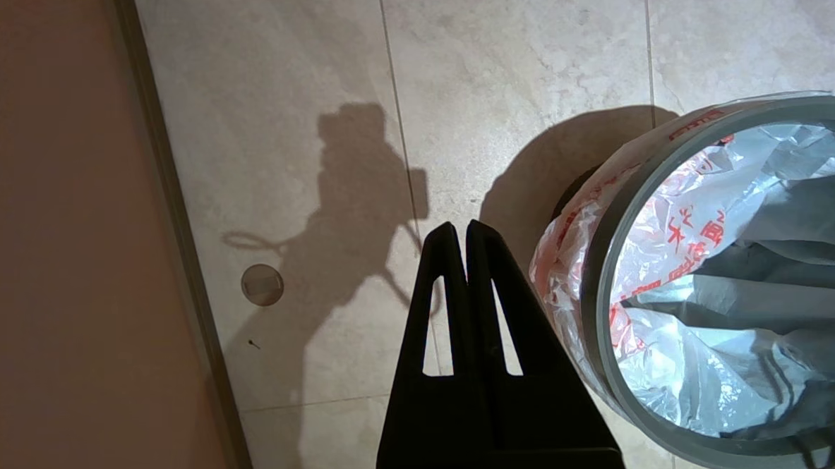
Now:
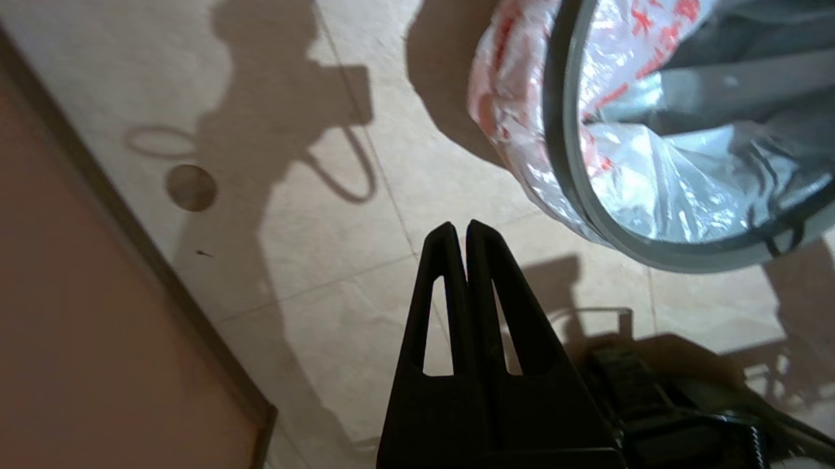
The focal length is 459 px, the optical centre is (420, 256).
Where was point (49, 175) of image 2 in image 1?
[157, 251]
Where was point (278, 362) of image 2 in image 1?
[287, 467]
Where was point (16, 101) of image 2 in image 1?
[156, 191]
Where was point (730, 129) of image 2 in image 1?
[751, 333]
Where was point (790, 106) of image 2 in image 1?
[806, 326]
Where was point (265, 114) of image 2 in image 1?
[343, 237]
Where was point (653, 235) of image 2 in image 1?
[678, 421]
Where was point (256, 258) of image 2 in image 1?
[298, 359]
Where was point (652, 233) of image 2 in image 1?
[677, 419]
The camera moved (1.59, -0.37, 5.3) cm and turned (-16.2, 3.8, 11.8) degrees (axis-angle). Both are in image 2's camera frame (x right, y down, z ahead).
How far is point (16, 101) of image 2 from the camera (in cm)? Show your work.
Same point in image 1: (156, 191)
Lens distortion: small
Without the rotation = (156, 191) rotated by (16.2, -3.8, -11.8) degrees = (71, 112)
Parallax in x = 71 - 16 = 55 px
Pixels from centre = 71 - 420 = -349 px
Depth = (focal length * move right - pixels from centre * move ahead) / parallax = (459 * 1.59 - (-349) * 5.3) / 55 = (729.81 - (-1849.7)) / 55 = 2579.51 / 55 = 46.9 cm
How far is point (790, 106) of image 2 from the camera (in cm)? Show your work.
Same point in image 1: (806, 326)
Lens distortion: small
Without the rotation = (806, 326) rotated by (16.2, -3.8, -11.8) degrees = (757, 121)
Parallax in x = 757 - 790 = -33 px
Pixels from centre = 757 - 420 = 337 px
Depth = (focal length * move right - pixels from centre * move ahead) / parallax = (459 * 1.59 - 337 * 5.3) / (-33) = (729.81 - 1786.1) / (-33) = -1056.29 / (-33) = 32.0 cm
